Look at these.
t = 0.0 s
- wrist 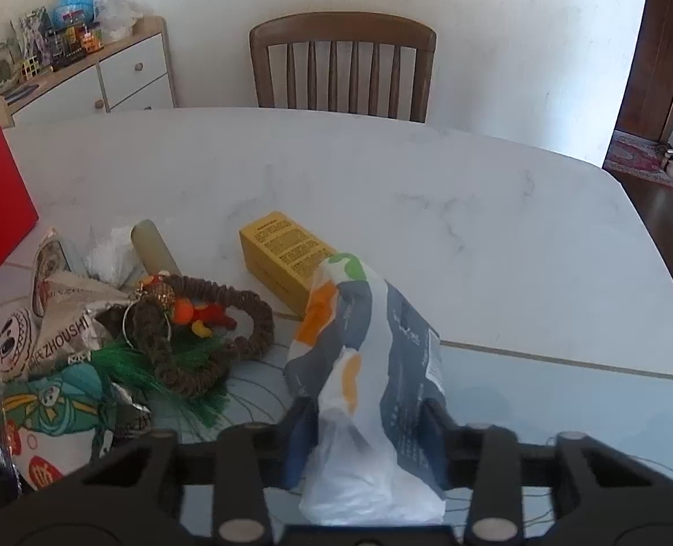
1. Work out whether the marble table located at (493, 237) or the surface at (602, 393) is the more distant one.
Probably the marble table located at (493, 237).
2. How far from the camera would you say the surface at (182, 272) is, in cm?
Around 27.6 centimetres.
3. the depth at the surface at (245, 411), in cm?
19.9 centimetres, roughly.
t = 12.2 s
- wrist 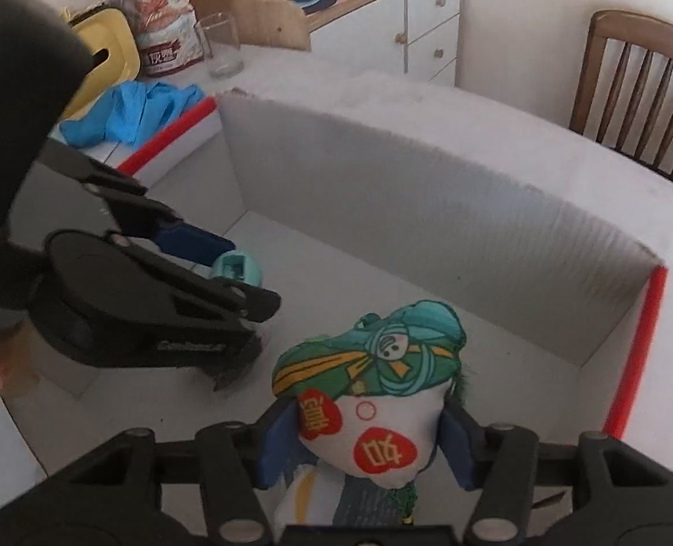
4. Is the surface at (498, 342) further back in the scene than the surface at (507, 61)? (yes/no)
no
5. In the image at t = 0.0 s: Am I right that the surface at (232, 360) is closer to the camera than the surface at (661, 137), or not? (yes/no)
yes
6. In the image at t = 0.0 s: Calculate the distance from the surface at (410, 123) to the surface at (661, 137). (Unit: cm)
That's roughly 284.3 centimetres.
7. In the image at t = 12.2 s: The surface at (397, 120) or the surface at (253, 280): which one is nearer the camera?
The surface at (253, 280) is nearer the lens.
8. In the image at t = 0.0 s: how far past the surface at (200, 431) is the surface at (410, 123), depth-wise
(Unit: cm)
by 24.4 centimetres
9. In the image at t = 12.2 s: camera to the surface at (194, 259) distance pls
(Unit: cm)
22.6 centimetres.
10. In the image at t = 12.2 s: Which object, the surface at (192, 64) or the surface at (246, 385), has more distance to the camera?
The surface at (192, 64), by depth.
